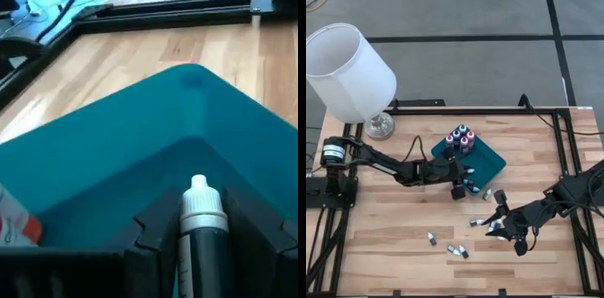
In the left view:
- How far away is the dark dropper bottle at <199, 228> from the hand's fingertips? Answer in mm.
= 25
